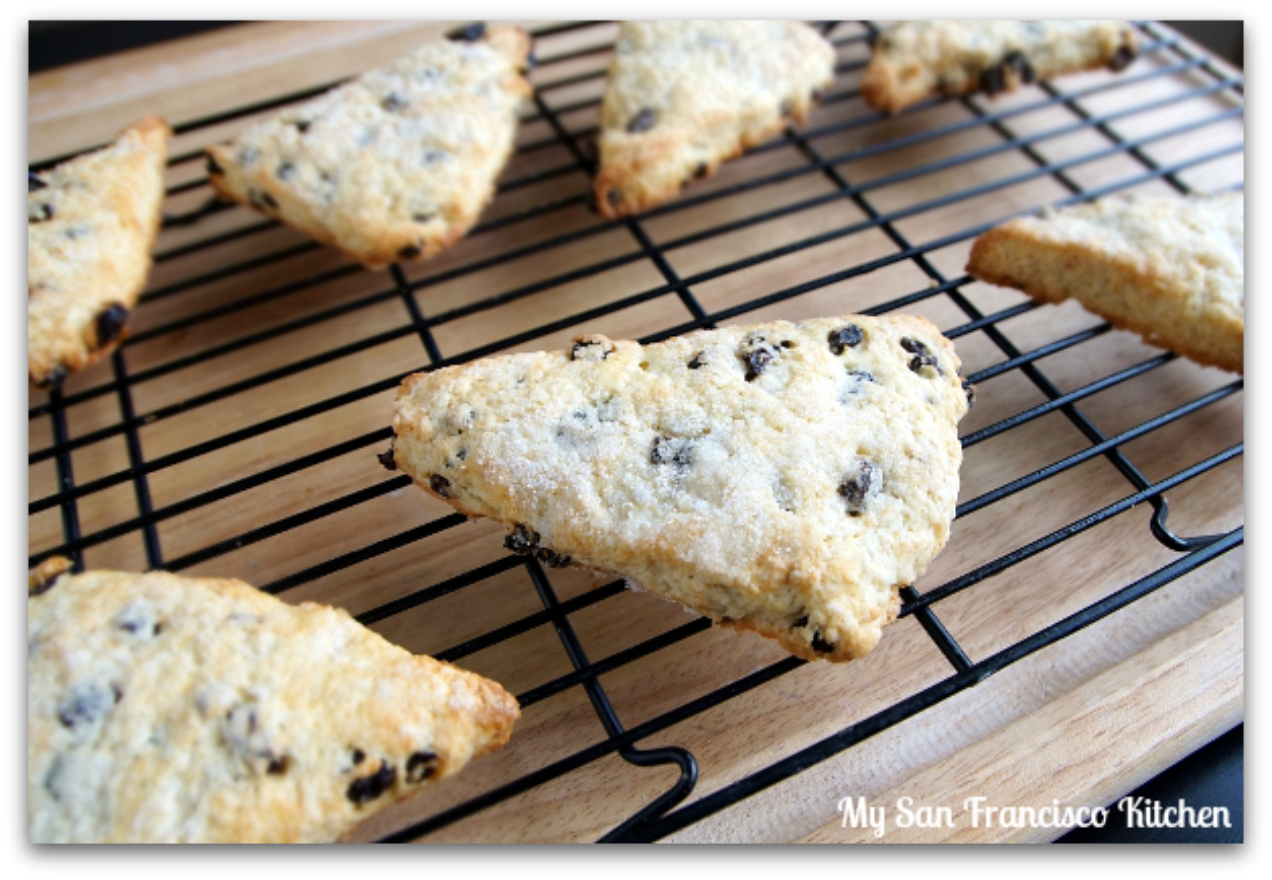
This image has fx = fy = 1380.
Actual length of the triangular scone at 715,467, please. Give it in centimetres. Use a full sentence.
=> In real life, the triangular scone at 715,467 is about 8.8 centimetres long.
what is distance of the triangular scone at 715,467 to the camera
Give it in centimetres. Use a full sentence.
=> The depth of the triangular scone at 715,467 is 21.3 centimetres.
